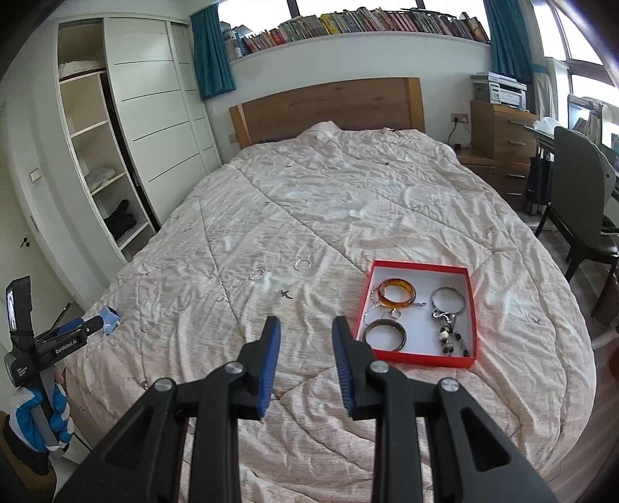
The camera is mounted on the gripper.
**How far away from the viewer does the surface at (x=216, y=274) sit, in m? Just the number.**
0.608

**what depth is the surface at (x=255, y=274) at
Answer in m. Just the number.**
0.576

**distance the surface at (x=138, y=388) and the surface at (x=180, y=184)
Answer in m. Just the number.**
1.526

**What's the z-distance of the surface at (x=139, y=384) from the camera, in m? Just the number.**
0.364

